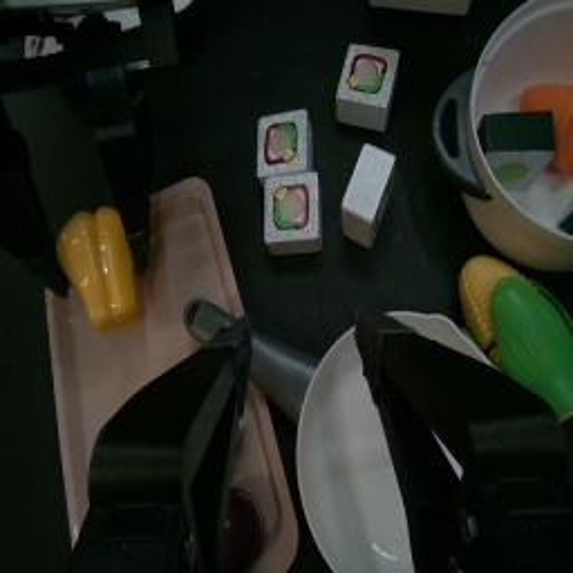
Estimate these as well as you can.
Input: Checking: how far is the green vegetable at pixel 533,336 from the small white block at pixel 368,191, in inches?
Output: That's roughly 4.2 inches.
Input: I'm trying to figure out if the white bowl at pixel 336,482 or the green vegetable at pixel 533,336 is closer to the camera. Which?
Output: Should be the green vegetable.
Input: Is the small white block at pixel 368,191 farther from the camera than the surface at 21,417, or is it the other way around?
Output: the surface at 21,417
Input: What depth would a depth sensor at the camera report for the surface at 368,551, in inches?
Output: I'd say 8.0 inches.
